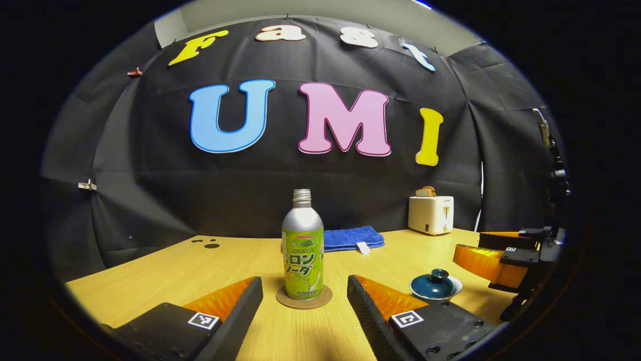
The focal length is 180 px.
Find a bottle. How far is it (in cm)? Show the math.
Pixel: (303, 249)
Opposite edges: (281, 246), (323, 247)
Apparent size = sqrt((323 - 281)^2 + (247 - 246)^2) = 42 px
Actual size ≈ 6.3 cm
Distance from the camera = focal length * actual size / apparent size = 180 * 6.3 / 42 = 27.0 cm
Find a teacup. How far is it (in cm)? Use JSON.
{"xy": [435, 286], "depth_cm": 15.6}
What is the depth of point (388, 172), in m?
0.657
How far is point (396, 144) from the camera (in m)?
0.624
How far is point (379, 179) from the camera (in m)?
0.661
